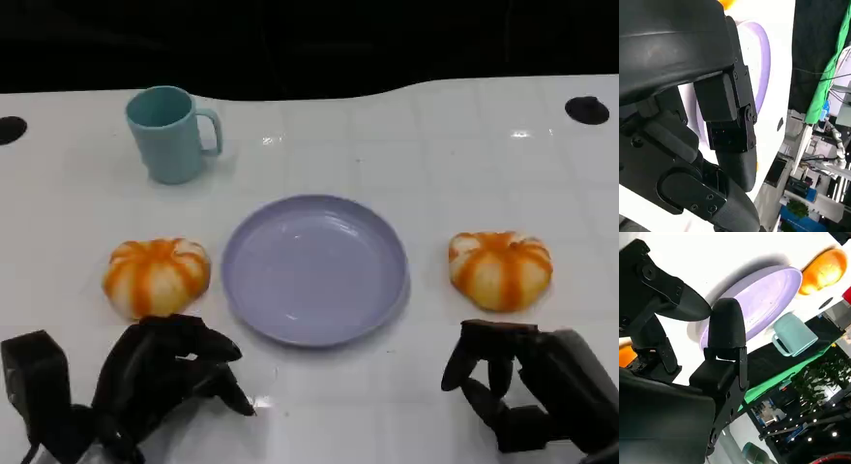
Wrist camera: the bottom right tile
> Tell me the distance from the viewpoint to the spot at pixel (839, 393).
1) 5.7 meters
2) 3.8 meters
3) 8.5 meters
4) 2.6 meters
2
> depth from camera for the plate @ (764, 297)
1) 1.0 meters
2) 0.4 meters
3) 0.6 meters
2
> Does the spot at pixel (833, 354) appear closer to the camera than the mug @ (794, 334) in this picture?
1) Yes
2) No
2
